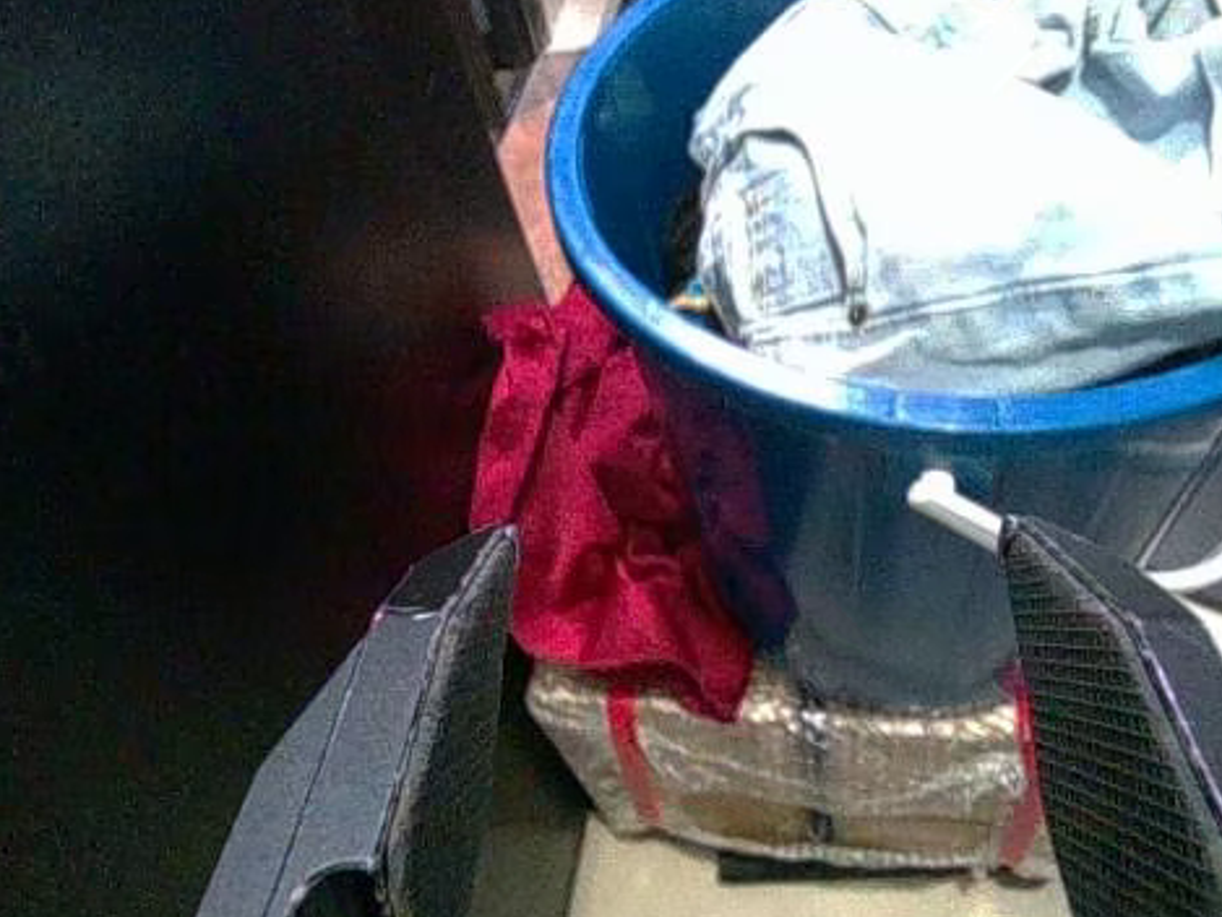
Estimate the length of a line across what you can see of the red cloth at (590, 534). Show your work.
Real size ~ 21.4 cm
Endpoints: (502, 312), (649, 682)
Size in the image = sqrt((649 - 502)**2 + (682 - 312)**2) = 398 px
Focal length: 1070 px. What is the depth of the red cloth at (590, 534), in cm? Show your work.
Distance = focal length * real size / size in the image = 1070 * 21.4 / 398 = 57.5 cm
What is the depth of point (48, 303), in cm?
27.0
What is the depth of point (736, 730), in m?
0.565
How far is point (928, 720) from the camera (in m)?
0.537
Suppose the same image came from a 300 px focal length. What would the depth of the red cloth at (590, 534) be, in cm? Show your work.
Distance = focal length * real size / size in the image = 300 * 21.4 / 398 = 16.1 cm
